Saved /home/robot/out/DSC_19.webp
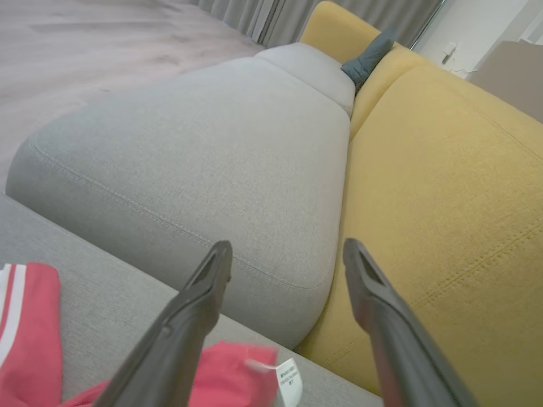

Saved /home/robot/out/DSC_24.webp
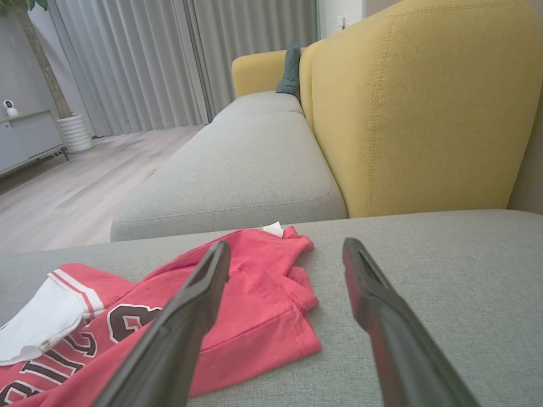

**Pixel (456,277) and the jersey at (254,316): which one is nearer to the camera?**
That's the jersey at (254,316).

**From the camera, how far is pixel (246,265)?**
Looks like 291 millimetres.

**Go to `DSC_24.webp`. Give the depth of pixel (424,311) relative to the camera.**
Around 249 millimetres.

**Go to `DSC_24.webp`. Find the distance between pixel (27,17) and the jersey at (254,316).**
Around 3878 millimetres, point to point.

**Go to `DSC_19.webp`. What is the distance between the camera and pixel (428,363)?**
I'd say 58 millimetres.

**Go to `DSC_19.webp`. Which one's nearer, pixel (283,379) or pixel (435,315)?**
That's pixel (283,379).

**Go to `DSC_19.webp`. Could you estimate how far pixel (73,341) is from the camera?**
222 millimetres.

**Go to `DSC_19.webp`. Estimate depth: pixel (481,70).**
Somewhere near 1202 millimetres.

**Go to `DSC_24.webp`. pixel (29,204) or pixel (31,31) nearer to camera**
Pixel (29,204) is closest.

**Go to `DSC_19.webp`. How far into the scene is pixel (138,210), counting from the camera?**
About 413 millimetres.

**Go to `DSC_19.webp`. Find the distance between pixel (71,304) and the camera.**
Depth: 247 millimetres.

